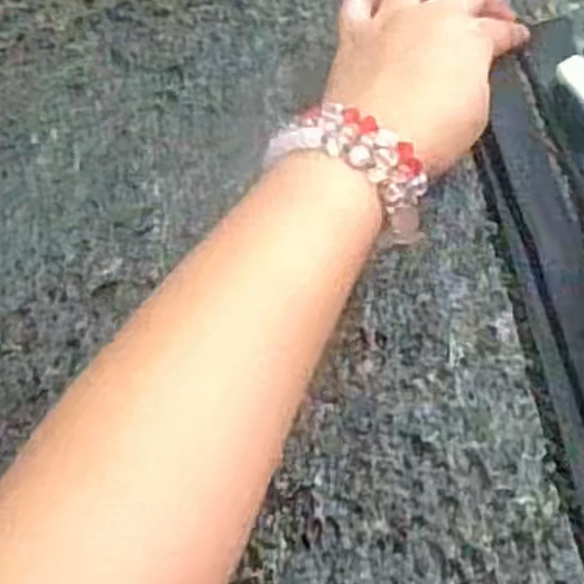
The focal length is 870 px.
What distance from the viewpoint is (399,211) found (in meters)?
0.336

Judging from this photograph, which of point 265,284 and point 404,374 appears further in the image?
point 404,374

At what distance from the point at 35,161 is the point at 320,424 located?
19.9 cm

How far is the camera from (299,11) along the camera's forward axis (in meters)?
0.463

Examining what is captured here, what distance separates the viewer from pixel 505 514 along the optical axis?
36.2 centimetres

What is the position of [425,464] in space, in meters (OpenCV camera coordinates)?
(0.056, 0.071, 0.373)

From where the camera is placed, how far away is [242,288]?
0.294m

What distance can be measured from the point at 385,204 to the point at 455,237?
0.087m

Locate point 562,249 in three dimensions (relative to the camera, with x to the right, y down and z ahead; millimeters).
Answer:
(122, -19, 387)

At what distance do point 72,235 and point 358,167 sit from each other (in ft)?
0.552

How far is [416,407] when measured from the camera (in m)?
0.382

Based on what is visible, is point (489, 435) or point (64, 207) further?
point (64, 207)

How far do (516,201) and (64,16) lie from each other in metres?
0.269

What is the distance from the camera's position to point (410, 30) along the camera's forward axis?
1.210 feet

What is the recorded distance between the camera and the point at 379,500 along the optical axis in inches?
14.58

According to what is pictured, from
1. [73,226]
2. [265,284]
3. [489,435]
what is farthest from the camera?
[73,226]

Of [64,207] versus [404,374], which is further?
[64,207]

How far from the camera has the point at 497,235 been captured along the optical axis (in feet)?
1.329

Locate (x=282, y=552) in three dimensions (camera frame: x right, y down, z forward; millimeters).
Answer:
(-3, 103, 368)

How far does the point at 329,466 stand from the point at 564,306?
121mm

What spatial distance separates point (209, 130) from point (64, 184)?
7.7 centimetres

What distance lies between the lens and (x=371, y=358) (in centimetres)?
39.1

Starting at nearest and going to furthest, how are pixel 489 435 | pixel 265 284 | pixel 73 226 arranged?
pixel 265 284, pixel 489 435, pixel 73 226
